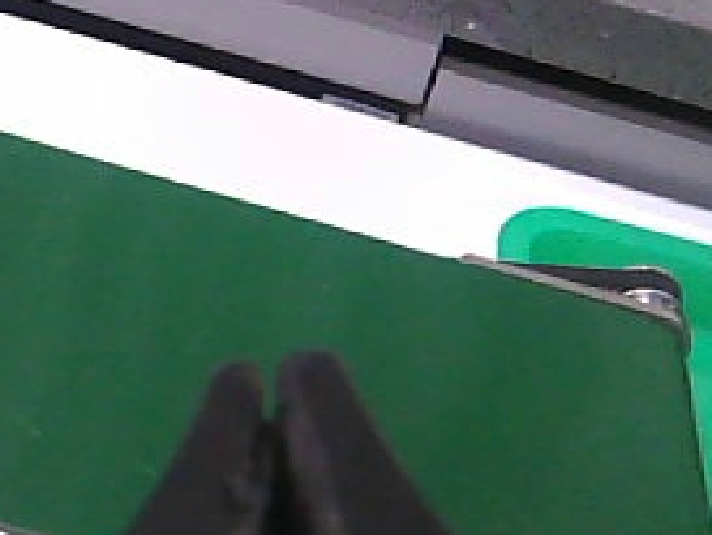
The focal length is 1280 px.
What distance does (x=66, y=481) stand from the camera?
32.5cm

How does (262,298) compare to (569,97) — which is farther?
(569,97)

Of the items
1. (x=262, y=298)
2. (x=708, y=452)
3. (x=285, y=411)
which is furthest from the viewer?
(x=708, y=452)

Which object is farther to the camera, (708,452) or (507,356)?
(708,452)

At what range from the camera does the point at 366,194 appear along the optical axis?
56.8cm

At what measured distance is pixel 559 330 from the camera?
1.376ft

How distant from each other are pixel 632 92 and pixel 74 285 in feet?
1.08

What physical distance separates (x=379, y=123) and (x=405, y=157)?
2.6 cm

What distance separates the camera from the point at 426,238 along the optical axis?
0.56m

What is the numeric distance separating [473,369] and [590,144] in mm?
256

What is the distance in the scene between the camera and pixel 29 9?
60.8 centimetres

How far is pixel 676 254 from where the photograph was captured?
0.54 m

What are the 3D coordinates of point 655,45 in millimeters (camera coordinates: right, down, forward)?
(133, -99, 575)

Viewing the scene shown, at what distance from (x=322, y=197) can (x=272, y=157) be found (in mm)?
31

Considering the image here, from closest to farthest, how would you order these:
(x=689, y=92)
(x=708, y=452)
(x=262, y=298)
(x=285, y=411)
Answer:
(x=285, y=411)
(x=262, y=298)
(x=708, y=452)
(x=689, y=92)

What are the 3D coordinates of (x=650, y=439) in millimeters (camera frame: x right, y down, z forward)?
(86, 49, 393)

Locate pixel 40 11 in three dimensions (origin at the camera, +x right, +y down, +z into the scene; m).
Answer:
(-0.154, -0.124, 0.609)

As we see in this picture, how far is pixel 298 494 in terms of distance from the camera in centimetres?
9.1

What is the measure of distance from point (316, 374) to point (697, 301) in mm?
460

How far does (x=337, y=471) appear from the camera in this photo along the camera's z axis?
0.09 m

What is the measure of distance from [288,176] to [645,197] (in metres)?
0.18

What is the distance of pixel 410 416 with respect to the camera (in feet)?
1.23
